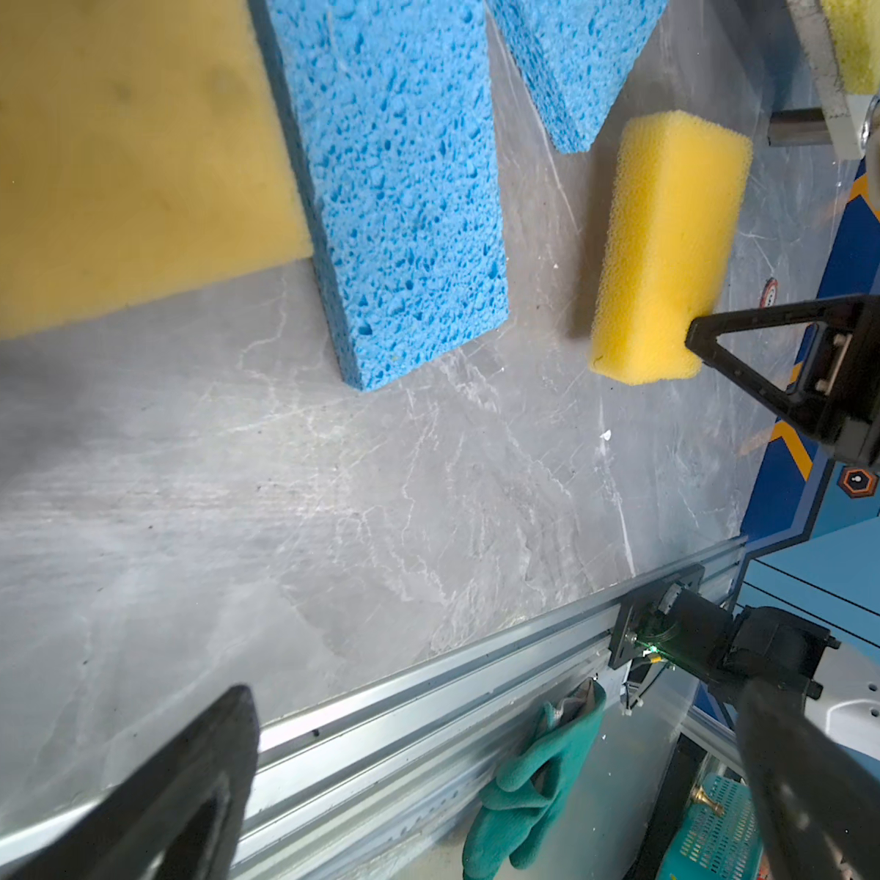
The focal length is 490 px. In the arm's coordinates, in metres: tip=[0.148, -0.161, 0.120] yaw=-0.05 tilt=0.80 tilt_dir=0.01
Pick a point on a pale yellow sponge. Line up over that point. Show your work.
Pale yellow sponge: at (876, 38)
Going straight down, the gripper lands at: (248, 491)
Gap right in the picture: about 0.321 m
Gap up in the picture: about 0.156 m
Picture right, in the arm's axes = (cos(yaw), sin(yaw)) = (cos(-0.05), sin(-0.05)) = (0.999, -0.050)
Picture up, in the arm's axes = (-sin(yaw), cos(yaw)) = (0.050, 0.999)
Move = gap right * picture right + gap up * picture up = 0.321 * (0.999, -0.050) + 0.156 * (0.050, 0.999) = (0.328, 0.140) m
Target = tip + move = (0.148, -0.161) + (0.328, 0.140) = (0.476, -0.021) m
Distance to move = sqrt(0.328^2 + 0.140^2) = 0.357 m
Already lined up (within 0.02 m)? 0.357 >= 0.02, so no
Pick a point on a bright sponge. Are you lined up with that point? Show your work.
Bright sponge: at (573, 41)
Going straight down, the gripper lands at: (248, 491)
Gap right in the picture: about 0.143 m
Gap up in the picture: about 0.136 m
Picture right, in the arm's axes = (cos(yaw), sin(yaw)) = (cos(-0.05), sin(-0.05)) = (0.999, -0.050)
Picture up, in the arm's axes = (-sin(yaw), cos(yaw)) = (0.050, 0.999)
Move = gap right * picture right + gap up * picture up = 0.143 * (0.999, -0.050) + 0.136 * (0.050, 0.999) = (0.150, 0.129) m
Target = tip + move = (0.148, -0.161) + (0.150, 0.129) = (0.298, -0.032) m
Distance to move = sqrt(0.150^2 + 0.129^2) = 0.198 m
Lined up (within 0.02 m)? 0.198 >= 0.02, so no
